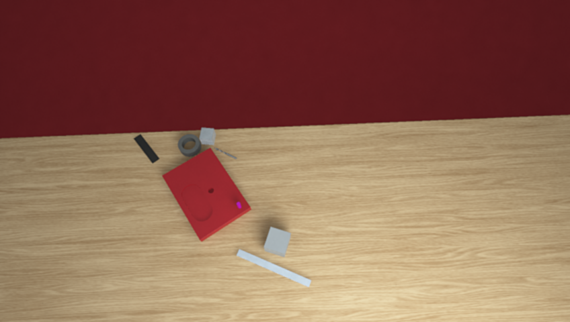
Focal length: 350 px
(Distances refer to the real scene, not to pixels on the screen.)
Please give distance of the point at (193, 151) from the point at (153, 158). ~9.7 centimetres
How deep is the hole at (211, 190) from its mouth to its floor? ~0.7 centimetres
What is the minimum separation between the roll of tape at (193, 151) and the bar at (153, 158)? ~5.0 centimetres
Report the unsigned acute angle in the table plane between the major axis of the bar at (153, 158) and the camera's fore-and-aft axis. ~41 degrees
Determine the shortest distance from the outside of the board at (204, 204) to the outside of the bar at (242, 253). ~5.9 centimetres
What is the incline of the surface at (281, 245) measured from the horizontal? ~0 degrees
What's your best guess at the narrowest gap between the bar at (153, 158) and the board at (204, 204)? ~4.9 centimetres
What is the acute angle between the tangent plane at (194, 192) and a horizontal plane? ~0 degrees
